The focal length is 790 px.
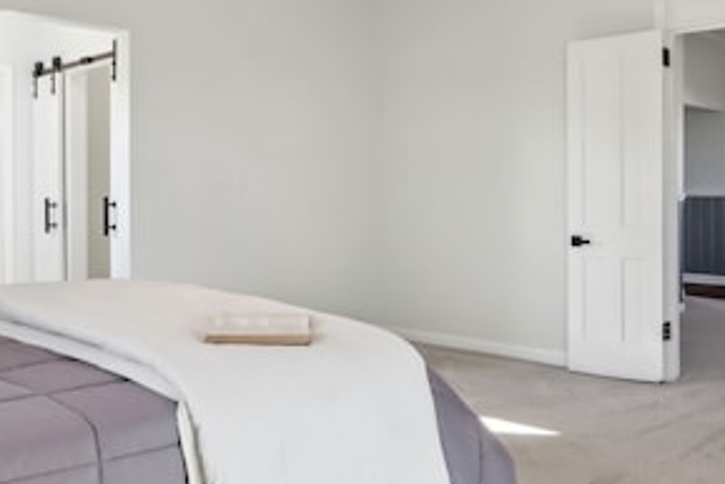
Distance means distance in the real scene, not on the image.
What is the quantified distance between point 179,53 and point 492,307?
102 inches

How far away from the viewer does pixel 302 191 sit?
5.61 meters

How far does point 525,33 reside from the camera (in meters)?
5.03

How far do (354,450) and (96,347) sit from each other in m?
0.70

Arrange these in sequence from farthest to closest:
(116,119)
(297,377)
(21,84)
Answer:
(21,84), (116,119), (297,377)

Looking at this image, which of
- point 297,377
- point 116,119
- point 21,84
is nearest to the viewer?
point 297,377

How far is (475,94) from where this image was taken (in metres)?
5.37

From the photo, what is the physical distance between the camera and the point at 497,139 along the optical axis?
17.3 ft

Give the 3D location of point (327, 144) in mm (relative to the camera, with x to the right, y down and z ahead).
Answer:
(-231, -715, 5749)

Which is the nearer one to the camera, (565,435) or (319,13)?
(565,435)

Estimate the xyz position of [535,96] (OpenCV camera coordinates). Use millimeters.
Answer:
(1146, -958, 5024)

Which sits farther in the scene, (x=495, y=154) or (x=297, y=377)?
(x=495, y=154)

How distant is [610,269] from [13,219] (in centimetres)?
403

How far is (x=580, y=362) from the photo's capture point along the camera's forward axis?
4745 mm

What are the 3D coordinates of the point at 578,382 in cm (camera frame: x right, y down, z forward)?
(127, 82, 451)

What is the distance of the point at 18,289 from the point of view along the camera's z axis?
8.69 feet

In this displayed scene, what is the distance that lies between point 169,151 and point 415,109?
1.80 metres

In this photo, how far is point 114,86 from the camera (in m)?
4.86

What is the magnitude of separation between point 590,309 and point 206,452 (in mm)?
3606

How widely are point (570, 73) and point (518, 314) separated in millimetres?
1634

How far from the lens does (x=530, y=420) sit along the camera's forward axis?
3.82 meters

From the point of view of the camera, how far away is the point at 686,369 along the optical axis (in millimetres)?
4700
